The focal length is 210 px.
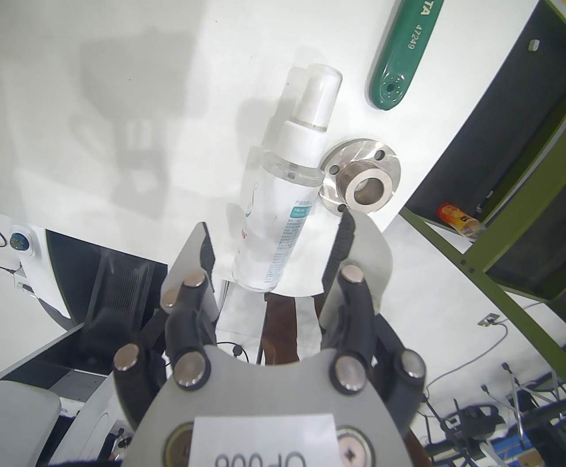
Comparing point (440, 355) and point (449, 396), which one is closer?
point (440, 355)

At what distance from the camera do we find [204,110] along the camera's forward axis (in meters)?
0.127

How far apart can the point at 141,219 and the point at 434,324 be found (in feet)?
5.742

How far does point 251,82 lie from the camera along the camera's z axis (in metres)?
0.119

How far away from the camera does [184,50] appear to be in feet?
0.363

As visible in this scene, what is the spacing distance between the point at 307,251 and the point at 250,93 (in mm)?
124

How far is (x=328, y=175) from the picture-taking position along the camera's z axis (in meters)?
0.141

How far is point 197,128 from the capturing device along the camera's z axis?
133 millimetres

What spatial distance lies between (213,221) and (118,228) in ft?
0.263

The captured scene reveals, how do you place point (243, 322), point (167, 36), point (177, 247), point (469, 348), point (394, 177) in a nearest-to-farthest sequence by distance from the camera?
1. point (167, 36)
2. point (394, 177)
3. point (177, 247)
4. point (243, 322)
5. point (469, 348)

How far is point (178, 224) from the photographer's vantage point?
0.557 feet

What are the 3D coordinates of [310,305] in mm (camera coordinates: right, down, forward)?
(184, 440, 1160)

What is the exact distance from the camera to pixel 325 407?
0.050 meters

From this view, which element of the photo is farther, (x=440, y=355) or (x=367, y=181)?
(x=440, y=355)

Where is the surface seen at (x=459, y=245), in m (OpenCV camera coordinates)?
(0.873, 0.097, 0.958)

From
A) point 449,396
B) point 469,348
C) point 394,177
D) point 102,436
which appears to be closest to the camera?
point 394,177

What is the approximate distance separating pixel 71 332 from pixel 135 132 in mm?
734

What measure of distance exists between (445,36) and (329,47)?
0.218 feet

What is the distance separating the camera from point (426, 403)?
6.616ft

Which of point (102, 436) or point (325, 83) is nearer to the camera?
point (325, 83)

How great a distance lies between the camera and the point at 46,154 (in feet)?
0.450

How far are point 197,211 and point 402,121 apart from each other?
0.155 metres

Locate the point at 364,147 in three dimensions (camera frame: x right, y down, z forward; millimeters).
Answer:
(56, -50, 134)
